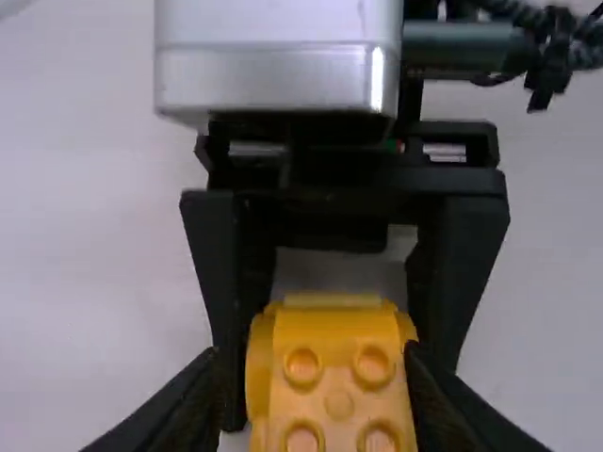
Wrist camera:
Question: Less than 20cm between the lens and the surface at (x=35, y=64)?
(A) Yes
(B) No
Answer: (B) No

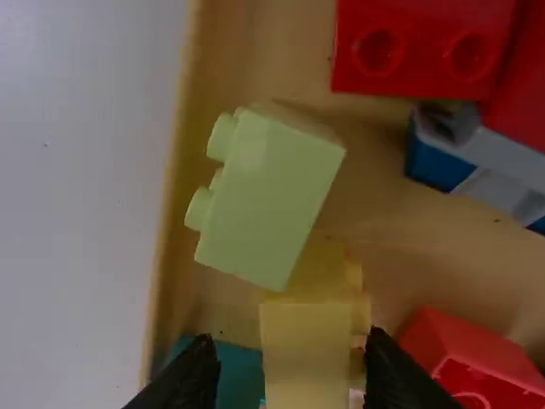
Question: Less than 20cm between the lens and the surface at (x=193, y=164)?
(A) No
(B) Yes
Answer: (B) Yes

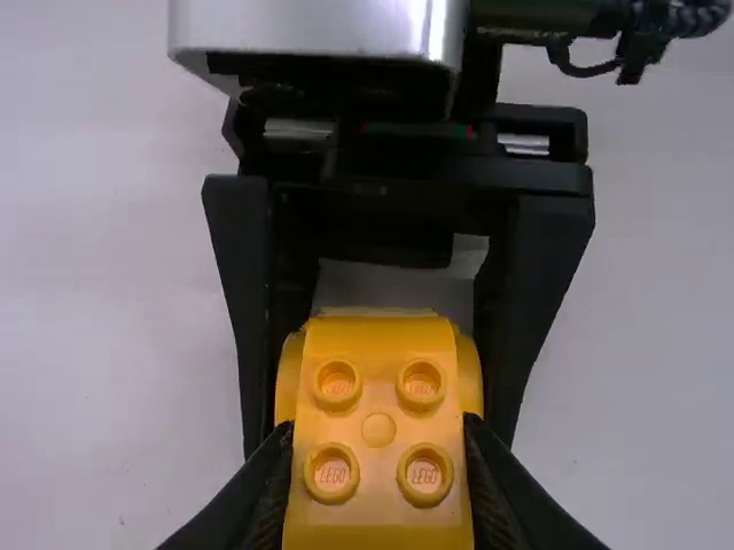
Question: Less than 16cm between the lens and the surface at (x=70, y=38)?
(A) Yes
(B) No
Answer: (B) No

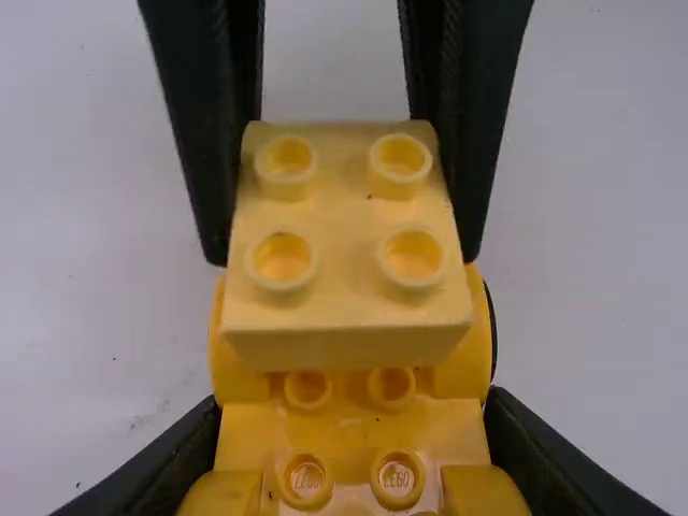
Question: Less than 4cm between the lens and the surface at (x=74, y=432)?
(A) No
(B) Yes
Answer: (A) No

